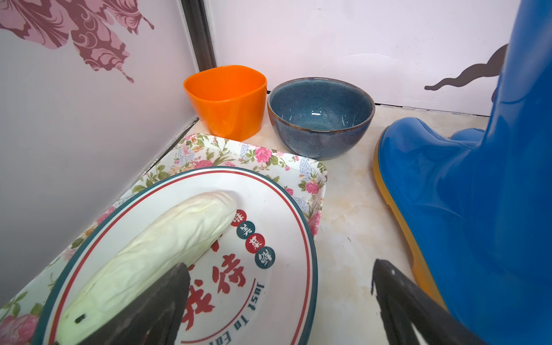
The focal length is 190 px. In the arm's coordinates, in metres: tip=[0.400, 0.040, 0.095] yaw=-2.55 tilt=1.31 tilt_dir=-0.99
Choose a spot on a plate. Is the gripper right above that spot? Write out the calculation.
Plate: pixel (251, 298)
Going straight down, the gripper lands at: (277, 312)
Error right in the image: about -0.019 m
Error up in the image: about 0.009 m
Image right, in the arm's axes = (cos(yaw), sin(yaw)) = (cos(-2.55), sin(-2.55)) = (-0.830, -0.558)
Image up, in the arm's axes = (-sin(yaw), cos(yaw)) = (0.558, -0.830)
Move = error right * image right + error up * image up = -0.019 * (-0.830, -0.558) + 0.009 * (0.558, -0.830) = (0.021, 0.003) m
Goal = tip + move = (0.400, 0.040) + (0.021, 0.003) = (0.421, 0.043) m
Distance to move = sqrt(0.021^2 + 0.003^2) = 0.021 m
Lined up (within 0.02 m)? 0.021 >= 0.02, so no
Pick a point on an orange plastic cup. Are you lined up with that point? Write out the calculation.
Orange plastic cup: pixel (227, 90)
Going straight down, the gripper lands at: (277, 312)
Error right in the image: about -0.082 m
Error up in the image: about 0.281 m
Image right, in the arm's axes = (cos(yaw), sin(yaw)) = (cos(-2.55), sin(-2.55)) = (-0.830, -0.558)
Image up, in the arm's axes = (-sin(yaw), cos(yaw)) = (0.558, -0.830)
Move = error right * image right + error up * image up = -0.082 * (-0.830, -0.558) + 0.281 * (0.558, -0.830) = (0.225, -0.187) m
Goal = tip + move = (0.400, 0.040) + (0.225, -0.187) = (0.625, -0.147) m
Distance to move = sqrt(0.225^2 + (-0.187)^2) = 0.293 m
Lined up (within 0.02 m)? 0.293 >= 0.02, so no
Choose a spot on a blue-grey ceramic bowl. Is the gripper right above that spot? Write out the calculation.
Blue-grey ceramic bowl: pixel (320, 110)
Going straight down, the gripper lands at: (277, 312)
Error right in the image: about 0.070 m
Error up in the image: about 0.242 m
Image right, in the arm's axes = (cos(yaw), sin(yaw)) = (cos(-2.55), sin(-2.55)) = (-0.830, -0.558)
Image up, in the arm's axes = (-sin(yaw), cos(yaw)) = (0.558, -0.830)
Move = error right * image right + error up * image up = 0.070 * (-0.830, -0.558) + 0.242 * (0.558, -0.830) = (0.077, -0.240) m
Goal = tip + move = (0.400, 0.040) + (0.077, -0.240) = (0.477, -0.200) m
Distance to move = sqrt(0.077^2 + (-0.240)^2) = 0.252 m
Lined up (within 0.02 m)? 0.252 >= 0.02, so no
